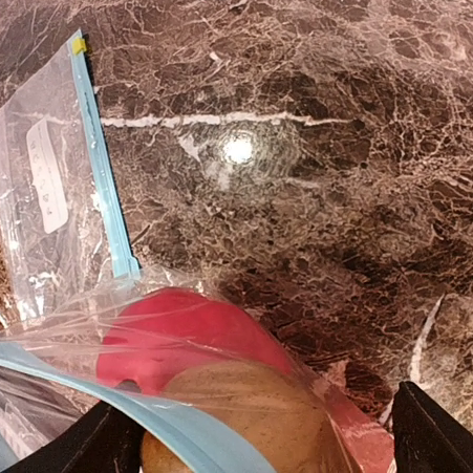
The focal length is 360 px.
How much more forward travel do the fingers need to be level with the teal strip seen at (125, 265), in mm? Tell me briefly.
Roughly 106 millimetres ahead of the tips.
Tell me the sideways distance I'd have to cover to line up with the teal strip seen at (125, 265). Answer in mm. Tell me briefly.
Just about 84 millimetres left.
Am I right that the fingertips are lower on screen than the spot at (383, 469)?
No.
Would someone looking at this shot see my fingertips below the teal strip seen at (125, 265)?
Yes.
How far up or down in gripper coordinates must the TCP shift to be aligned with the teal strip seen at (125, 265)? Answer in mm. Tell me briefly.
It's 21 millimetres down in the gripper's frame.
